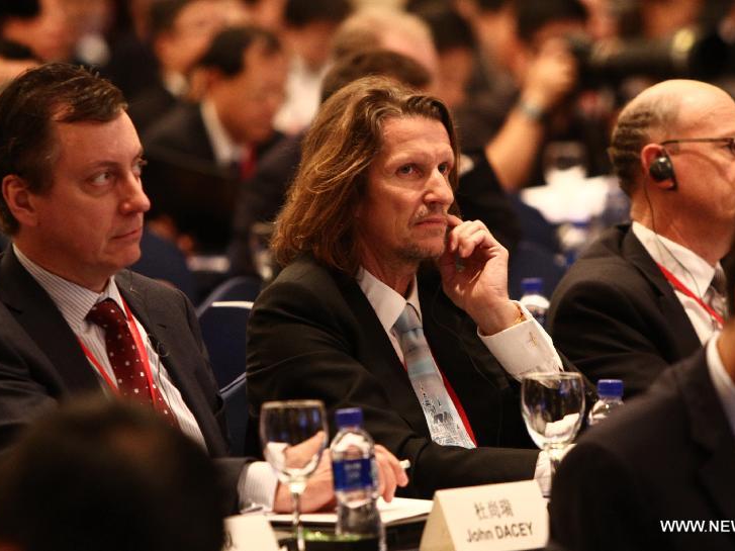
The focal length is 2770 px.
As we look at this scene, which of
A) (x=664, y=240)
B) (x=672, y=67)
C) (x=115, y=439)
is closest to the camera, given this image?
(x=115, y=439)

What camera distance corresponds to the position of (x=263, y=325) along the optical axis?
6359 millimetres

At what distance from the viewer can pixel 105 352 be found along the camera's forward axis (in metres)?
5.94

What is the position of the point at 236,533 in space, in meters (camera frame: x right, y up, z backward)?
(-0.22, -0.42, -4.57)

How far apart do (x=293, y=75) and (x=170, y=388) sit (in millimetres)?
12050

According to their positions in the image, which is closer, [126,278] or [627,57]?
[126,278]

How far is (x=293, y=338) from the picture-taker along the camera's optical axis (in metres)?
6.21

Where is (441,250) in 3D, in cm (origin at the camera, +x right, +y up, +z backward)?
(18, 6, -663)

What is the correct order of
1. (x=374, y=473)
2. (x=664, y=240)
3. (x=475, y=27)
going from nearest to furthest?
1. (x=374, y=473)
2. (x=664, y=240)
3. (x=475, y=27)

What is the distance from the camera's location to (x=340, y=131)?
6.64 metres

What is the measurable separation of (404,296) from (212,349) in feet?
3.44

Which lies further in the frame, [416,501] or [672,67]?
[672,67]

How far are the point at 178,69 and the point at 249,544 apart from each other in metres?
13.6

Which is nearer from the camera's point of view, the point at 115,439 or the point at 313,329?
the point at 115,439

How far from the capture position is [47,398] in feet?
17.7

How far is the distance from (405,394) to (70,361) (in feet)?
3.13

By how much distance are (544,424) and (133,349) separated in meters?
1.08

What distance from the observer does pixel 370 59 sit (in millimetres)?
9648

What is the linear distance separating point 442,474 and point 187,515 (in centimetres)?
332

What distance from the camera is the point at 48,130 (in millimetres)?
5858

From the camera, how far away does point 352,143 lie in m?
6.64

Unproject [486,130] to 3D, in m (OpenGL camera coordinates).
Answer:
(0.66, 0.80, -15.24)

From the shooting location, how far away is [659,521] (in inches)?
161
